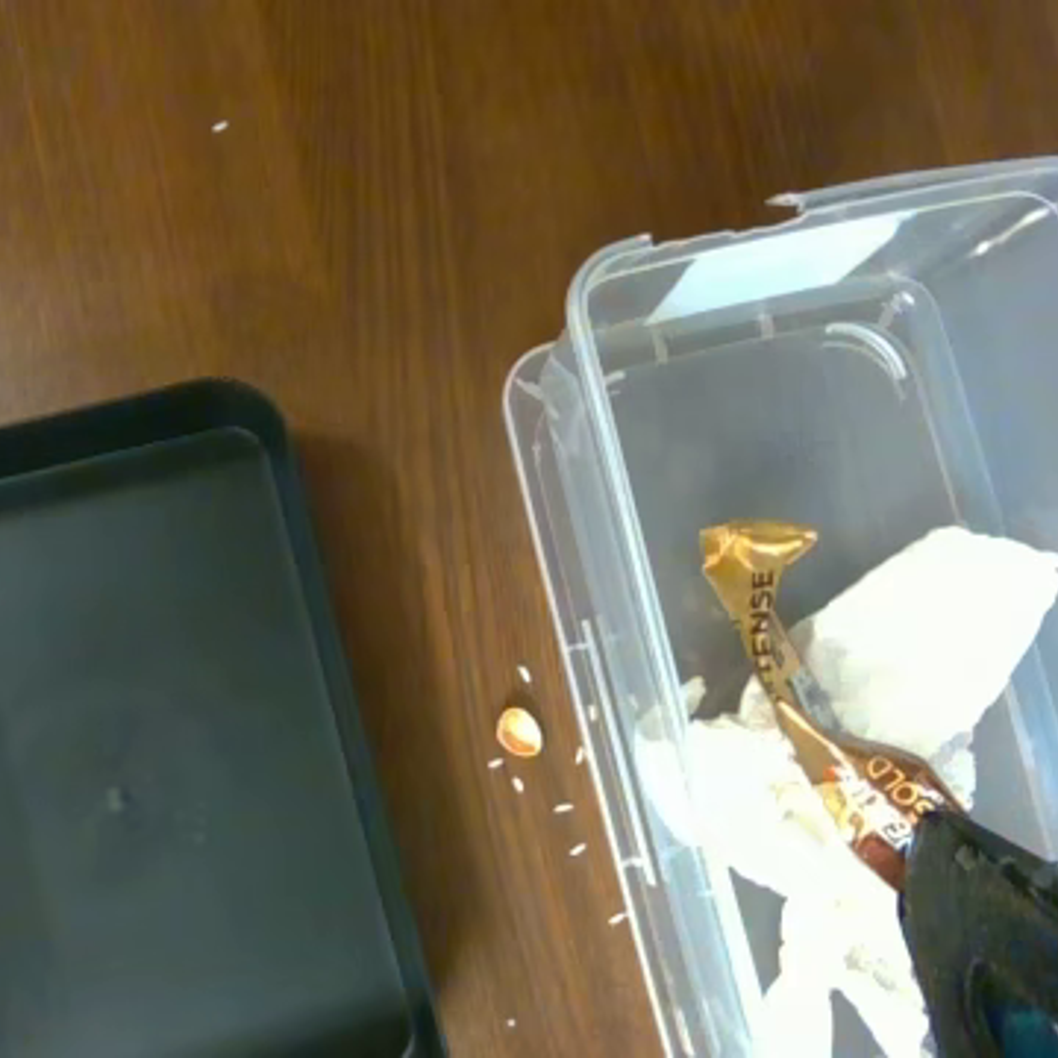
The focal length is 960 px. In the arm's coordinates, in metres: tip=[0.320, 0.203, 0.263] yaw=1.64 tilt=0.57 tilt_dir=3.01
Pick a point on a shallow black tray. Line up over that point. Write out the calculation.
Shallow black tray: pixel (66, 765)
Spot straight below the gripper: (355, 695)
Gap right in the picture ~ -0.105 m
Gap up in the picture ~ -0.027 m
Picture right, in the arm's axes = (cos(yaw), sin(yaw)) = (cos(1.64), sin(1.64)) = (-0.069, 0.998)
Picture up, in the arm's axes = (-sin(yaw), cos(yaw)) = (-0.998, -0.069)
Move = gap right * picture right + gap up * picture up = -0.105 * (-0.069, 0.998) + (-0.027) * (-0.998, -0.069) = (0.034, -0.103) m
Target = tip + move = (0.320, 0.203) + (0.034, -0.103) = (0.354, 0.100) m
Distance to move = sqrt(0.034**2 + (-0.103)**2) = 0.108 m
Lined up before the move (within 0.02 m)? 0.108 >= 0.02, so no
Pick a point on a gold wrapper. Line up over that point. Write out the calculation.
Gold wrapper: pixel (765, 624)
Spot straight below the gripper: (355, 695)
Gap right in the picture ~ 0.155 m
Gap up in the picture ~ 0.027 m
Picture right, in the arm's axes = (cos(yaw), sin(yaw)) = (cos(1.64), sin(1.64)) = (-0.069, 0.998)
Picture up, in the arm's axes = (-sin(yaw), cos(yaw)) = (-0.998, -0.069)
Move = gap right * picture right + gap up * picture up = 0.155 * (-0.069, 0.998) + 0.027 * (-0.998, -0.069) = (-0.038, 0.153) m
Target = tip + move = (0.320, 0.203) + (-0.038, 0.153) = (0.282, 0.356) m
Distance to move = sqrt((-0.038)**2 + 0.153**2) = 0.158 m
Lined up before the move (within 0.02 m)? 0.158 >= 0.02, so no
